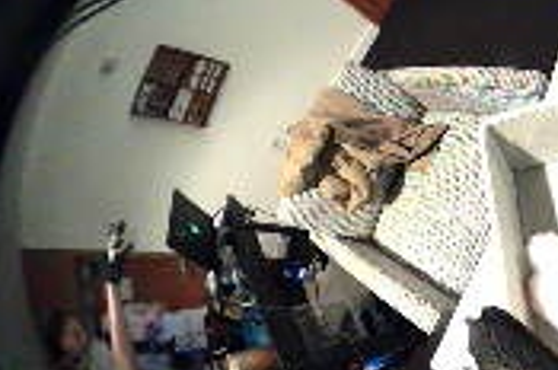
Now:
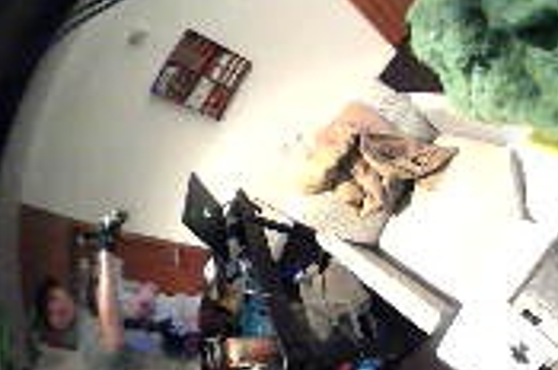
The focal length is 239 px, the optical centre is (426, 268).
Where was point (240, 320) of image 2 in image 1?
[243, 330]
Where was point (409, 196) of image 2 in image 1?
[400, 182]
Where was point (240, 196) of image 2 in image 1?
[231, 202]
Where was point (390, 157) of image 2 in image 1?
[372, 144]
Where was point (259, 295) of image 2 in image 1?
[256, 305]
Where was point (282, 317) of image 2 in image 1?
[279, 327]
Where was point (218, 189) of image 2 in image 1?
[208, 200]
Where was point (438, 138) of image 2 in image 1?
[426, 115]
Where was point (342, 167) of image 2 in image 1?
[322, 161]
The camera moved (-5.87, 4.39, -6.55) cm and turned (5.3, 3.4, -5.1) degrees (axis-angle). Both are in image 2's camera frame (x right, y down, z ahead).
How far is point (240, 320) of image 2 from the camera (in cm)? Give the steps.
In image 1: (243, 330)
Lens distortion: too large to triangulate
Depth by eye ≈ 77.6 cm
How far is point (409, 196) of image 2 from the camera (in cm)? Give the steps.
In image 1: (400, 182)
Lens distortion: small
Without the rotation = (400, 182) rotated by (-5.3, -3.4, 5.1) degrees = (393, 203)
Disparity in x = 393 - 409 = -16 px
Pixels from centre = 393 - 426 = -33 px
Depth = (focal length * move right - pixels from centre * move ahead) / disparity = (239 * (-5.87) - (-33) * (-6.55)) / (-16) = (-1402.93 - 216.15) / (-16) = -1619.08 / (-16) = 101.2 cm
